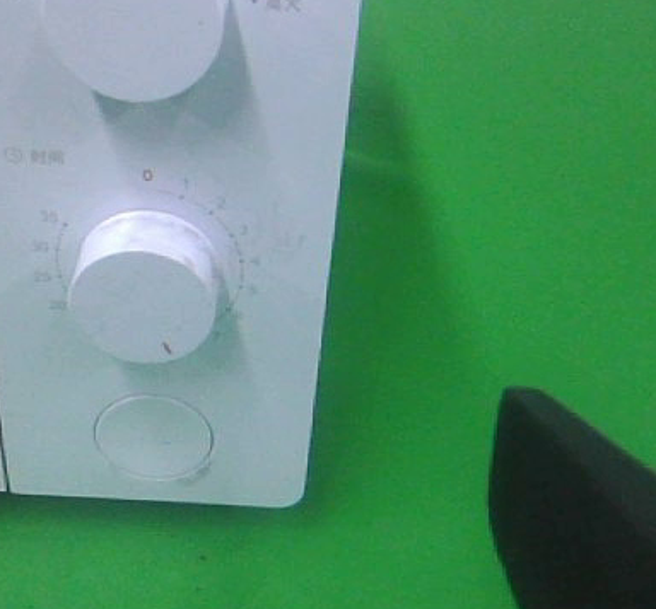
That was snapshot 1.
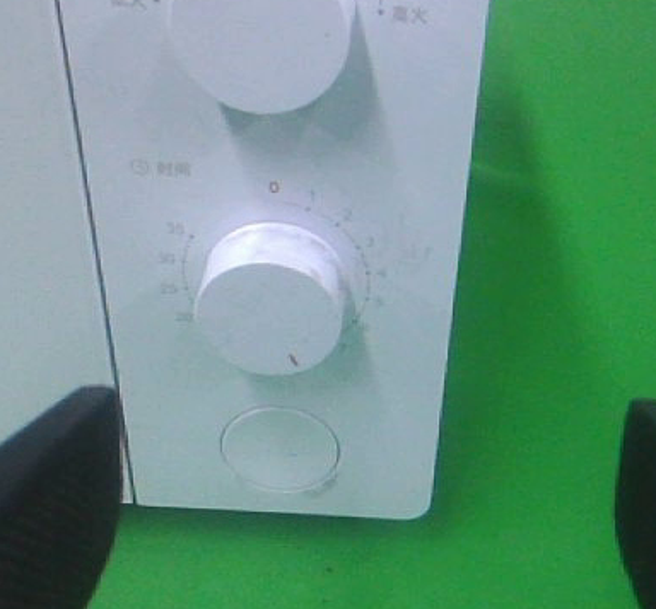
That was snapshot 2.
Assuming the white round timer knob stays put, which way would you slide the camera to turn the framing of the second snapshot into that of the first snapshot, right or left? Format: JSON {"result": "right"}
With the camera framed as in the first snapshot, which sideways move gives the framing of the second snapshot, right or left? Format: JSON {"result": "left"}
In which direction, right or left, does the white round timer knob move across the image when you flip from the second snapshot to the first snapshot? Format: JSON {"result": "left"}
